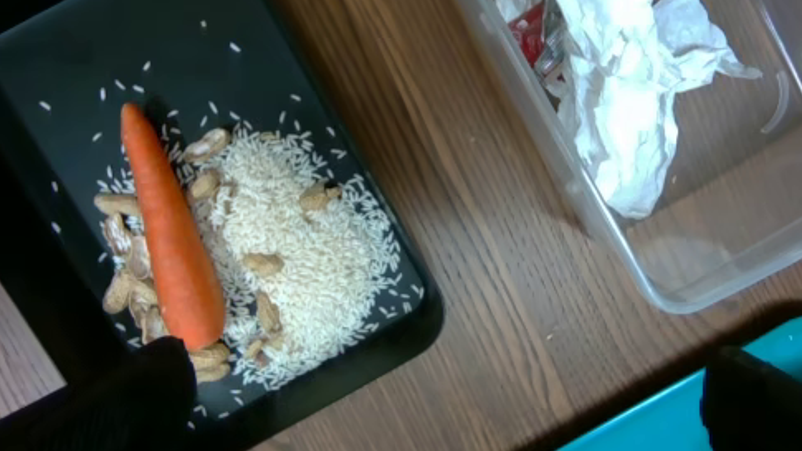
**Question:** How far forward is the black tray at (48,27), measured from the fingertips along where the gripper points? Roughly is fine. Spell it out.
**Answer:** twenty-three centimetres

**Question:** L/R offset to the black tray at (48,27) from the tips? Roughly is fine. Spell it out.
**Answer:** left: twenty-two centimetres

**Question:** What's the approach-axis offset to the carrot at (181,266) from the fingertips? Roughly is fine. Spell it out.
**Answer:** sixteen centimetres

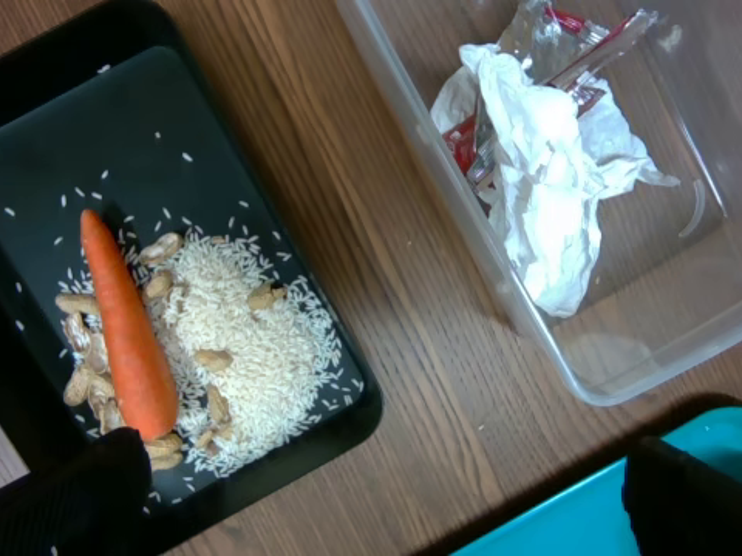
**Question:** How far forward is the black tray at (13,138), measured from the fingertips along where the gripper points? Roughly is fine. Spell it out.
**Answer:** twenty-three centimetres

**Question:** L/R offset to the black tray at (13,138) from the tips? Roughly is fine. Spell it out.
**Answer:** left: twenty-two centimetres

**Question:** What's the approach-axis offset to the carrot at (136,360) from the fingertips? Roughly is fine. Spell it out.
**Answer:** sixteen centimetres

